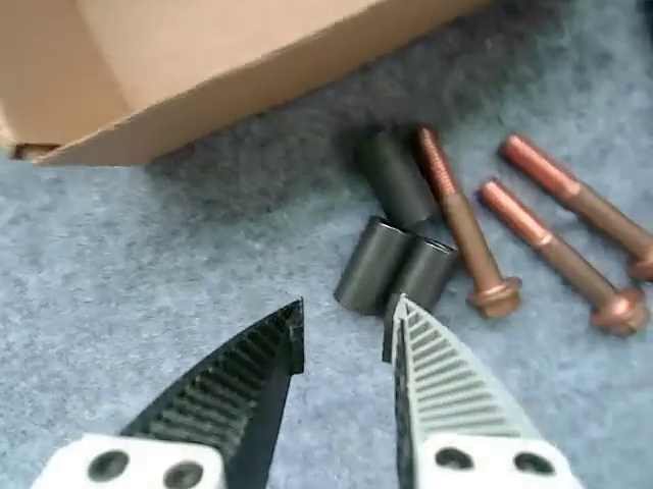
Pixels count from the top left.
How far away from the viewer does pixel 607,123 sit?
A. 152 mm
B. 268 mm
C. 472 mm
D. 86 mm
A.
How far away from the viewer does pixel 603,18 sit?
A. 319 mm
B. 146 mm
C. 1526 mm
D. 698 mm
B.
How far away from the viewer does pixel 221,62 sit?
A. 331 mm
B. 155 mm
B.
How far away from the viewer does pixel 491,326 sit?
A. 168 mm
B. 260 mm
A.
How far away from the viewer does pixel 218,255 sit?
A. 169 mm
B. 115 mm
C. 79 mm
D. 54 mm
A.
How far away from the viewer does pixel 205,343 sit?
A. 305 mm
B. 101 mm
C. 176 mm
C.
